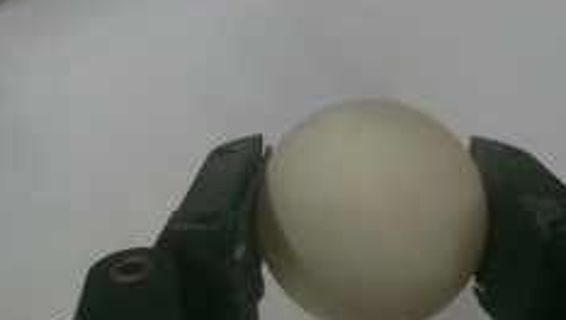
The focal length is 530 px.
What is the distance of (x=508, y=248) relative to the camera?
7.8 centimetres

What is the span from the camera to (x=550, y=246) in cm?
6.8

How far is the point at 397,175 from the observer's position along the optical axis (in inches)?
2.97

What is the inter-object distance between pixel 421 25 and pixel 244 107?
0.115 metres

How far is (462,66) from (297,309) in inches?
6.38

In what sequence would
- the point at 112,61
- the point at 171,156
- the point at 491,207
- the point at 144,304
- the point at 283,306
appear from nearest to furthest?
the point at 144,304 → the point at 491,207 → the point at 283,306 → the point at 171,156 → the point at 112,61

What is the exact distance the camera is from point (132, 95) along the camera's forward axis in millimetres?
287

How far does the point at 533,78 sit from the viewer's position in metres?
0.289

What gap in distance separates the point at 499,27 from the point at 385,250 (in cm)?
27.1

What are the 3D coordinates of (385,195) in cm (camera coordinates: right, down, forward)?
(1.5, 0.5, 7.5)

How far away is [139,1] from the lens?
311 mm

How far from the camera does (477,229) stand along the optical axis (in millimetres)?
83

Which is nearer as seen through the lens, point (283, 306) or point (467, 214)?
point (467, 214)

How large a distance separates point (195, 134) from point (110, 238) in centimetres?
6.6

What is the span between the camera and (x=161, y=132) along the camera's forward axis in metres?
0.278

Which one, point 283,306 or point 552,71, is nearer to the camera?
point 283,306

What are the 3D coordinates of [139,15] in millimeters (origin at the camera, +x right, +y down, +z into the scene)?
(-82, -83, 307)

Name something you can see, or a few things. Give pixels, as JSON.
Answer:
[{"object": "cream ball", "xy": [370, 250]}]
